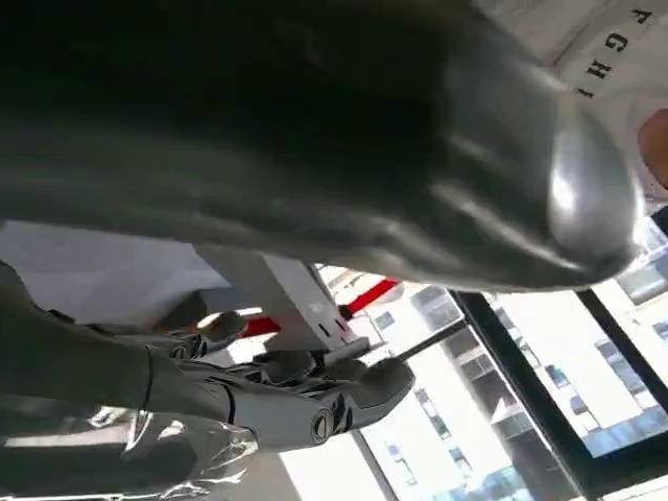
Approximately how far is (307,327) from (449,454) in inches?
114.81

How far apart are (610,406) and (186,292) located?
2963mm

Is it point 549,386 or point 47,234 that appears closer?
point 47,234

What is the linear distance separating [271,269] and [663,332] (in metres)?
2.96

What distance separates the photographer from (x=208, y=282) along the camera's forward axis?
3.14 metres

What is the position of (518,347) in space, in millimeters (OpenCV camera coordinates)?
(1303, 689, 3324)

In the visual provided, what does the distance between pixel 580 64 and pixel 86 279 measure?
219.2 cm

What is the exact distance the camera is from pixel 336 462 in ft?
11.01

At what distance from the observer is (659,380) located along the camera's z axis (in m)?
3.04

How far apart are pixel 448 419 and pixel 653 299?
1628 millimetres

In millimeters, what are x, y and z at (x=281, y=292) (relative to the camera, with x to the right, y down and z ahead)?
(-145, 115, 1220)

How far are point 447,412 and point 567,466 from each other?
0.84 metres

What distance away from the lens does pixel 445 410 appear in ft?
11.80

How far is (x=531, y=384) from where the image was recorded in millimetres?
3254

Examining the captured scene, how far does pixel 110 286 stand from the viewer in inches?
92.92

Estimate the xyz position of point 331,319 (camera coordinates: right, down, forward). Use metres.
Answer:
(-0.010, 0.201, 1.313)

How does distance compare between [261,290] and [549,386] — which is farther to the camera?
[549,386]

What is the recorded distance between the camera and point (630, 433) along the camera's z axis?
3.08 meters

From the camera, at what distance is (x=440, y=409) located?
361.0 cm

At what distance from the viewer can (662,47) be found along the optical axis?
0.76 m
